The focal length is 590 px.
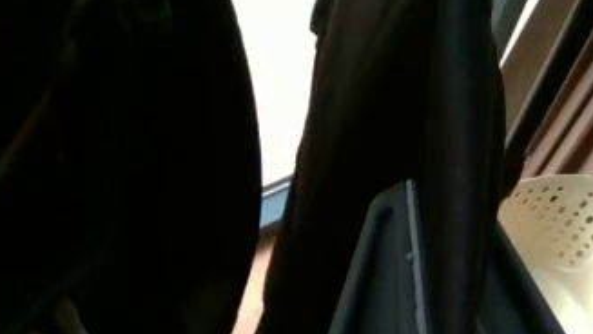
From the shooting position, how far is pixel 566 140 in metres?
1.340

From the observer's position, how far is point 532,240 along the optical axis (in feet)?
4.159

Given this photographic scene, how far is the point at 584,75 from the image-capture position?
123.8 cm

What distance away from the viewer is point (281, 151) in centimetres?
142.5

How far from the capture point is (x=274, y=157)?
1424mm
